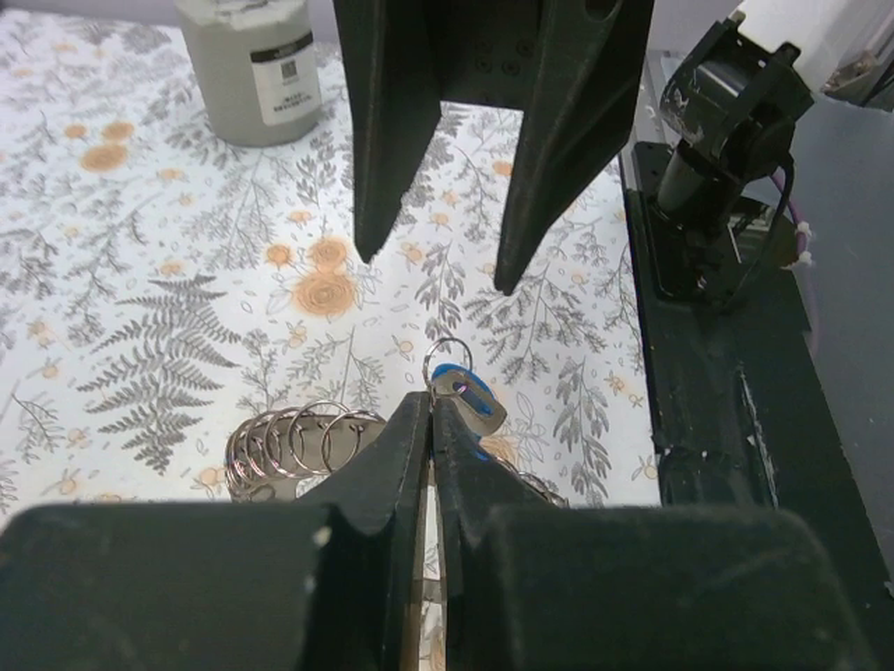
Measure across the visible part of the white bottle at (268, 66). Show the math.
True size ≈ 10.0 cm
Endpoints: (197, 76), (315, 60)
Size in the image = √((315 − 197)² + (76 − 60)²) = 119 px
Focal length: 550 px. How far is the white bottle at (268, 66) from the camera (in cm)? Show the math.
Distance = focal length × true size / size in the image = 550 × 10.0 / 119 = 46.2 cm
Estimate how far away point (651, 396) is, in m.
0.37
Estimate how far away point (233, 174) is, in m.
0.49
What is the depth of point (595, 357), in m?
0.39
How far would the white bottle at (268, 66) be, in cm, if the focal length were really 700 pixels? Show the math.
Distance = focal length × true size / size in the image = 700 × 10.0 / 119 = 58.8 cm
